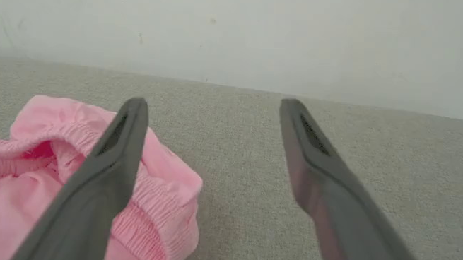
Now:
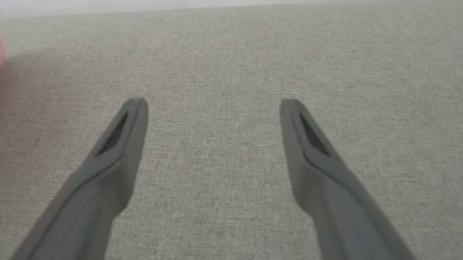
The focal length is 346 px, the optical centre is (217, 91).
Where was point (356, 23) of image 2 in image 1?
[358, 124]
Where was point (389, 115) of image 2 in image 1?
[381, 206]
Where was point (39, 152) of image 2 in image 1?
hidden
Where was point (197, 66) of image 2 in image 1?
[223, 136]
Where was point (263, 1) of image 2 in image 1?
[275, 89]
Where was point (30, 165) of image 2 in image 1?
hidden
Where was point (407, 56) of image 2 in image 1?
[399, 159]
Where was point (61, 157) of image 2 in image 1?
hidden
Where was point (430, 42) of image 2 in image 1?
[418, 151]
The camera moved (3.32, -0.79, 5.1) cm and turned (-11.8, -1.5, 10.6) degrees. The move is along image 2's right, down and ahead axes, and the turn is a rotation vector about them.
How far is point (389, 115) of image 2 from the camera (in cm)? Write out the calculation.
Match in image 1: (381, 206)
Lens distortion: small
With the camera's turn undone = (381, 206) rotated by (11.8, 1.5, -10.6) degrees = (398, 101)
Disparity in y = 101 − 115 = -14 px
Pixels from centre = 101 − 91 = 10 px
Depth = (focal length × move down − pixels from centre × move ahead) ÷ disparity = (346 × (-0.79) − 10 × 5.1) ÷ (-14) = (-273.34 − 51) ÷ (-14) = -324.34 ÷ (-14) = 23.2 cm
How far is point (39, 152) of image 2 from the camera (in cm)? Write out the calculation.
Match in image 1: hidden, so can't triangulate
Depth by eye ≈ 22.8 cm
